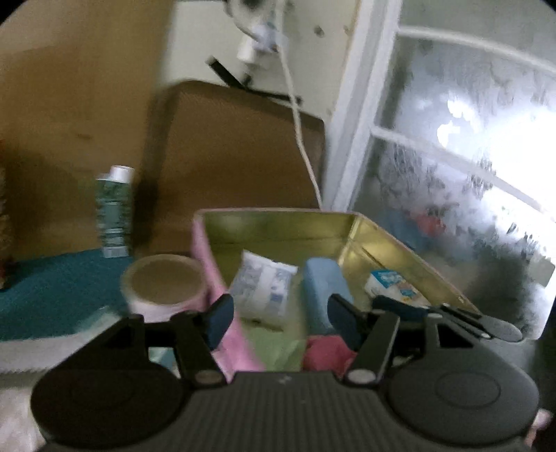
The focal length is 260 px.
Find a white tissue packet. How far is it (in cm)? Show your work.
Location: (262, 291)
Edges: (232, 281), (288, 298)
Apparent span = sqrt((288 - 232)^2 + (298 - 281)^2) = 59 px
True span ≈ 6.9 cm
Distance from the camera = focal length * true span / apparent span = 260 * 6.9 / 59 = 30.4 cm
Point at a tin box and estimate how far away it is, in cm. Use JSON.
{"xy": [379, 242], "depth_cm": 41.3}
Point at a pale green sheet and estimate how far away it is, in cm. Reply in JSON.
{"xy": [278, 348], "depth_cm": 22.8}
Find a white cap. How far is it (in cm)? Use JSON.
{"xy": [121, 174], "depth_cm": 28.8}
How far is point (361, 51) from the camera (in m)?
0.43
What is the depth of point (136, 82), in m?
0.27
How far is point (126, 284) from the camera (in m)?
0.21
